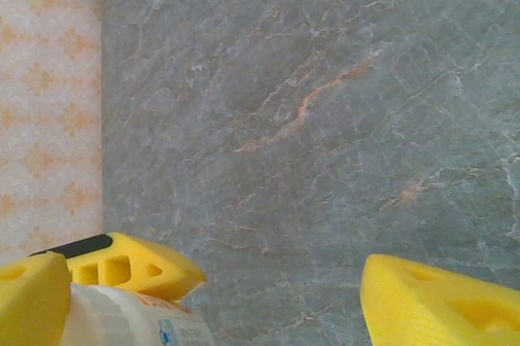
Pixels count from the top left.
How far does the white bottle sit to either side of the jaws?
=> Left: 0.023m
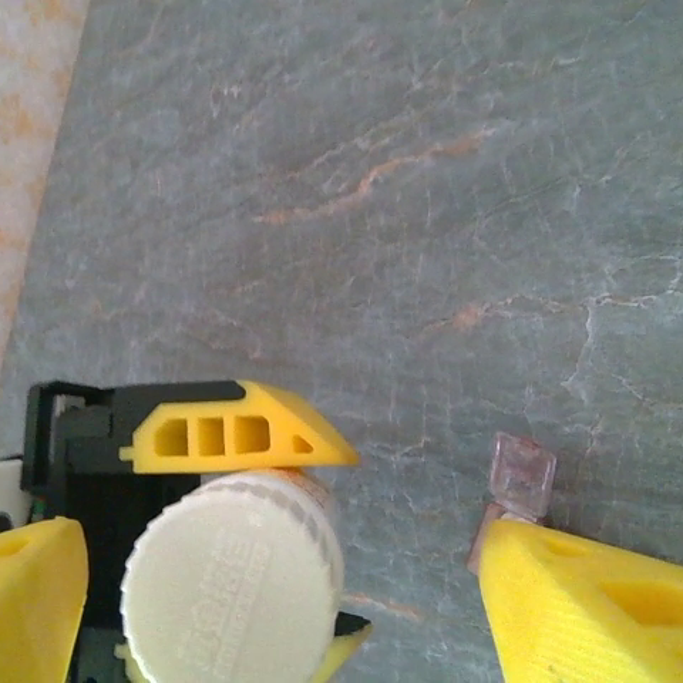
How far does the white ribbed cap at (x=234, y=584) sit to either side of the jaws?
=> Left: 0.009m
